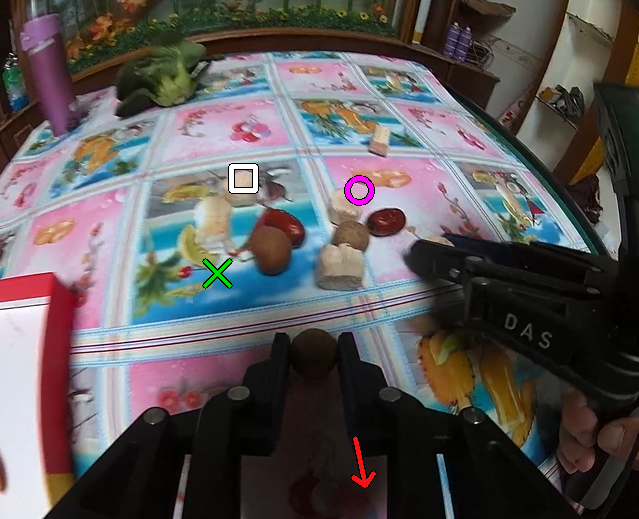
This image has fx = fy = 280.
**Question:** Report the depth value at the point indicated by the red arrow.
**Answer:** Estimated at 0.092 m.

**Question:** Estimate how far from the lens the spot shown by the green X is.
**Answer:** The depth is 0.150 m.

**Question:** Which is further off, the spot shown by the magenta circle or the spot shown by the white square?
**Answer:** My answer is the spot shown by the magenta circle.

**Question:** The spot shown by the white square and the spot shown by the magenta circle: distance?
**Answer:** It comes to 0.085 m.

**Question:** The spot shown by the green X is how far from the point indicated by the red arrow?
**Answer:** Approximately 0.134 m.

